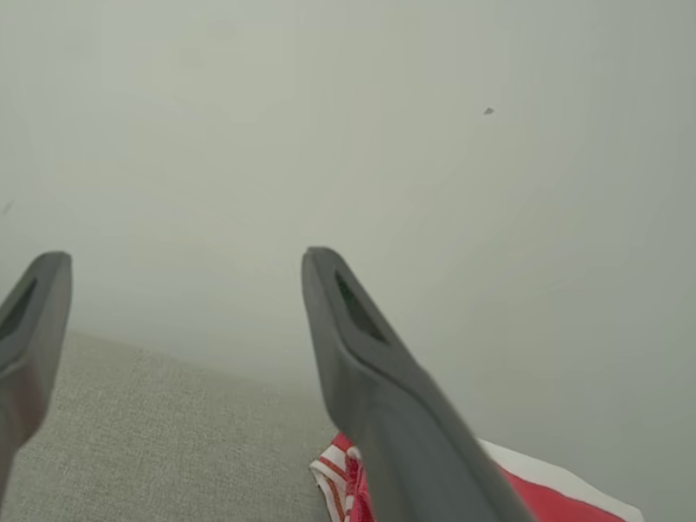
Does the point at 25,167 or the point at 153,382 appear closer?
the point at 153,382

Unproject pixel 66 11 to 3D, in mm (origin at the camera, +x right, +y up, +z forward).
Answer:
(-227, 207, 432)

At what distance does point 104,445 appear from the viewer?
286 millimetres

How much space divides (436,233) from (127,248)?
281 mm

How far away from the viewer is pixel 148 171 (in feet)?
1.606

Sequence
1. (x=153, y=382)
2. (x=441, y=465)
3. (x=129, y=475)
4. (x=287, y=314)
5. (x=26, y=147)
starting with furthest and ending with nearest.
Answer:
(x=287, y=314), (x=26, y=147), (x=153, y=382), (x=129, y=475), (x=441, y=465)

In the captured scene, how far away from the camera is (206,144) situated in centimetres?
48.7

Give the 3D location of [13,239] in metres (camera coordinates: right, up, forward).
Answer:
(-0.314, 0.021, 0.495)

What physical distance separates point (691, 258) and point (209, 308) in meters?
0.426

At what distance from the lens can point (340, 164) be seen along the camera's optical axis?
509 millimetres

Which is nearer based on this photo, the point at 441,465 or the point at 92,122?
the point at 441,465

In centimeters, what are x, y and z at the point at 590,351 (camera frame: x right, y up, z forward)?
(21.9, -8.3, 60.5)

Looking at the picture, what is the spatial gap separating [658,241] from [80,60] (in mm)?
518

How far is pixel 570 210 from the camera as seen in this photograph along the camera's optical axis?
21.55 inches

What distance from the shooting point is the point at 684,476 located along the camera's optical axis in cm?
67.5

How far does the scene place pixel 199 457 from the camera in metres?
0.310

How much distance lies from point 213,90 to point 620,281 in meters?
0.397

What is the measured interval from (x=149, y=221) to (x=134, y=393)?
21.4 centimetres

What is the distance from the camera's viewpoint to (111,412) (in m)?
0.312

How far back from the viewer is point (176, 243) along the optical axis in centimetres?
51.7

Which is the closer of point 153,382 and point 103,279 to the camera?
point 153,382

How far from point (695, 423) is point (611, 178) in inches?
10.95

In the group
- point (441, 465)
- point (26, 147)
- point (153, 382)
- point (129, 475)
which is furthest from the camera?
point (26, 147)
